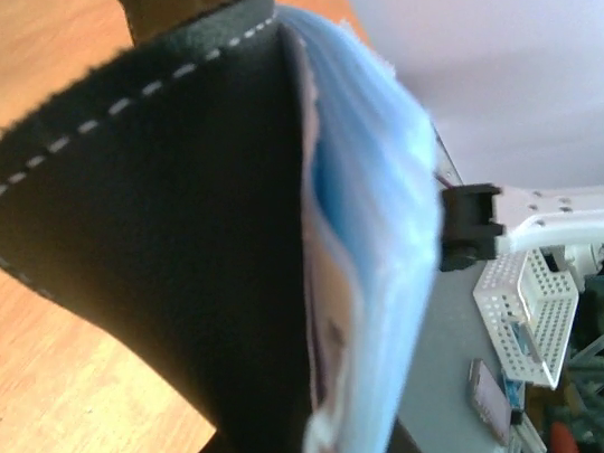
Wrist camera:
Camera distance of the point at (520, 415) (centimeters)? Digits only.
76.5
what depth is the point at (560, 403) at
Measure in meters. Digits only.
3.021
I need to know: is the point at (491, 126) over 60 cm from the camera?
Yes.
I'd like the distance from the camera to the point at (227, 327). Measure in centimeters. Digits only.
6.1
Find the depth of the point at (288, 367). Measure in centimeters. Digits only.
6.3
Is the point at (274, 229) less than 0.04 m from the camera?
No.
